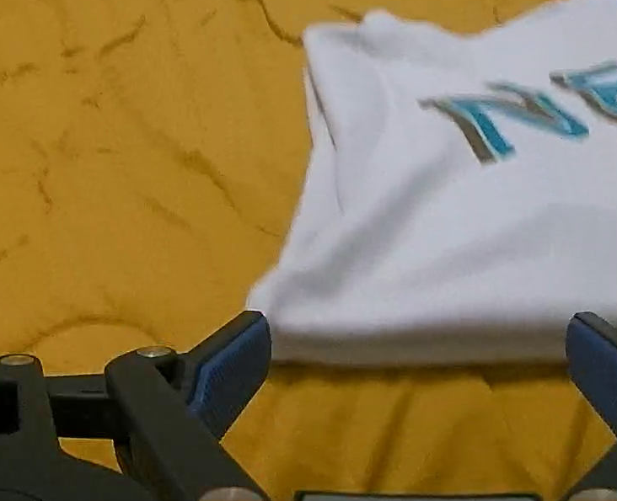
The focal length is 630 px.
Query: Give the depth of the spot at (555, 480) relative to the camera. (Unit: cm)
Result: 19.5 centimeters
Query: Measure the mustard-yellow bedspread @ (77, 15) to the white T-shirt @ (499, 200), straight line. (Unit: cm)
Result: 52.8 centimeters
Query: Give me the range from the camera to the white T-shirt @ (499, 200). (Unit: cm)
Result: 25.8 centimeters
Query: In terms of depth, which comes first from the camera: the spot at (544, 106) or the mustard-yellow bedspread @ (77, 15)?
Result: The spot at (544, 106)
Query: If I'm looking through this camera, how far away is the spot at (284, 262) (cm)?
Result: 25.7 centimeters
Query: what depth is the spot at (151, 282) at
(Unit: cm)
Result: 28.1 centimeters
